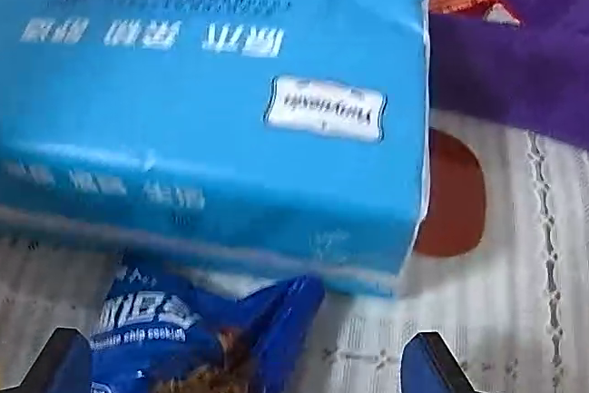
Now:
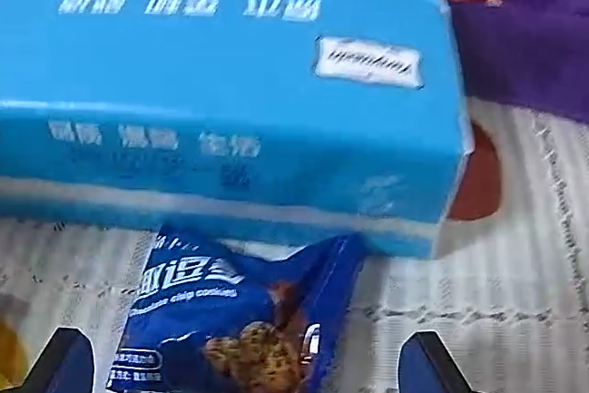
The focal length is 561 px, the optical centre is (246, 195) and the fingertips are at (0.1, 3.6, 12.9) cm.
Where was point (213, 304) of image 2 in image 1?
[162, 347]
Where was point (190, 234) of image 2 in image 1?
[152, 264]
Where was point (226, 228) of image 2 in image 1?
[189, 259]
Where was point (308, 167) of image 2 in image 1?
[256, 218]
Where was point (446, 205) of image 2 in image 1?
[407, 252]
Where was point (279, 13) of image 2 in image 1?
[238, 47]
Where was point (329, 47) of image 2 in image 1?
[285, 90]
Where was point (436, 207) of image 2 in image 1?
[395, 258]
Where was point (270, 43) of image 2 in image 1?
[225, 81]
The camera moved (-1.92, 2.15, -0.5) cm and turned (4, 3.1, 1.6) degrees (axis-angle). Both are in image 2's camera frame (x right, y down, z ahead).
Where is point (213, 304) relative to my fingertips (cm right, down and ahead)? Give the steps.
Match in image 1: (162, 347)
Lens distortion: small
With the camera's turn undone = (162, 347) rotated by (-4, -3.1, -1.6) degrees = (133, 394)
Disparity in y = 394 − 304 = 90 px
Pixels from centre = 394 − 195 = 199 px
Depth = (focal length × move down − pixels from centre × move ahead) / disparity = (561 × 2.15 − 199 × (-0.5)) / 90 = (1206.15 − (-99.5)) / 90 = 1305.65 / 90 = 14.5 cm
Right of the camera = (x − centre x) × depth / focal length = (213 − 246) × 14.5 / 561 = -0.9 cm
Down from the camera = (y − centre y) × depth / focal length = (304 − 195) × 14.5 / 561 = 2.8 cm
From the fingertips = (right, down, depth) − fingertips = (-0.9, 2.8, 14.5) − (0.1, 3.6, 12.9) = (-1.0, -0.8, 1.6) cm
If I closed now, would that point be between the fingertips? no
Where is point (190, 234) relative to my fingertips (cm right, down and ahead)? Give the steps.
Match in image 1: (152, 264)
Lens distortion: small
With the camera's turn undone = (152, 264) rotated by (-4, -3.1, -1.6) degrees = (122, 308)
Disparity in y = 308 − 234 = 74 px
Pixels from centre = 308 − 195 = 113 px
Depth = (focal length × move down − pixels from centre × move ahead) / disparity = (561 × 2.15 − 113 × (-0.5)) / 74 = (1206.15 − (-56.5)) / 74 = 1262.65 / 74 = 17.1 cm
Right of the camera = (x − centre x) × depth / focal length = (190 − 246) × 17.1 / 561 = -1.7 cm
Down from the camera = (y − centre y) × depth / focal length = (234 − 195) × 17.1 / 561 = 1.2 cm
From the fingertips = (right, down, depth) − fingertips = (-1.7, 1.2, 17.1) − (0.1, 3.6, 12.9) = (-1.8, -2.4, 4.2) cm
If I closed now, would that point be between the fingertips? no
